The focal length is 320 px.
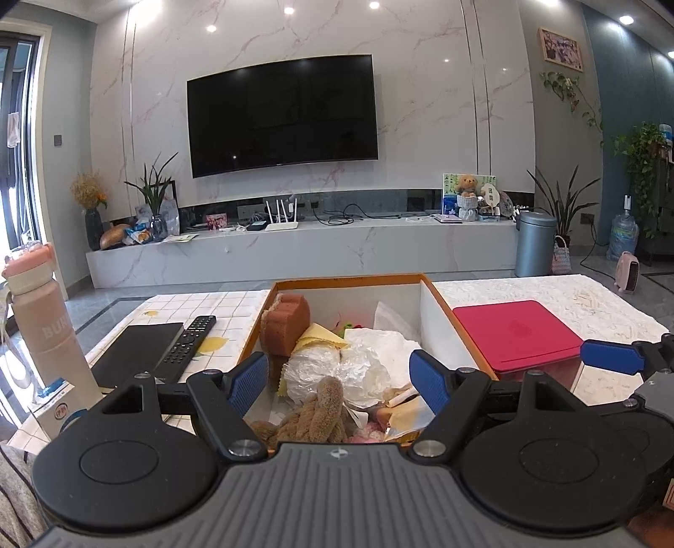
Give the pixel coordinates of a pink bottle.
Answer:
(46, 329)

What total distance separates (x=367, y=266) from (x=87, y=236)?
210.7cm

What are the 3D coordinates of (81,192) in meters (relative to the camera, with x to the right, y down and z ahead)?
(-1.854, -0.636, 1.637)

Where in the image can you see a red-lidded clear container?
[514, 333]

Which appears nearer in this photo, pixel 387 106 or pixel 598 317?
pixel 598 317

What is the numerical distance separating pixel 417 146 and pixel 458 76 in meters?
0.593

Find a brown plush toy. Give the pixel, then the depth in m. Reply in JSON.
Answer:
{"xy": [320, 413], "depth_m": 0.240}

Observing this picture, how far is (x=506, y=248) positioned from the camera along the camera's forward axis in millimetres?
1789

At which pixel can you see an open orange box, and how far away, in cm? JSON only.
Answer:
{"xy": [438, 301], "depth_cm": 36.5}

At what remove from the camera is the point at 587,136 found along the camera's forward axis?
5.502 ft

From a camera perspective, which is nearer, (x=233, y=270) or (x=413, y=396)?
(x=413, y=396)

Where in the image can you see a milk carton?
(59, 415)

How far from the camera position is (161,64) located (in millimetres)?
1574

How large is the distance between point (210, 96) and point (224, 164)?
47.6 cm

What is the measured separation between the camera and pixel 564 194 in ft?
6.136

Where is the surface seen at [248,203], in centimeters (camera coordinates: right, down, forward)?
(-59.4, -51.3, 198.2)

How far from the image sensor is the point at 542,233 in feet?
5.027

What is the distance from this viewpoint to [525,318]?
29.4 cm

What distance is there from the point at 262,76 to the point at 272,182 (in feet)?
2.322

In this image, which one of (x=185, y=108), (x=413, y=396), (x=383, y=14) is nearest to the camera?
(x=413, y=396)

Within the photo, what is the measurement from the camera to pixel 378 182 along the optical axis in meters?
1.930

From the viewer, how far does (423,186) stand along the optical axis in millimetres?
1931

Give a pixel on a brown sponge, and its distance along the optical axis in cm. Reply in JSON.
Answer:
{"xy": [288, 320], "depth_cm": 33.1}
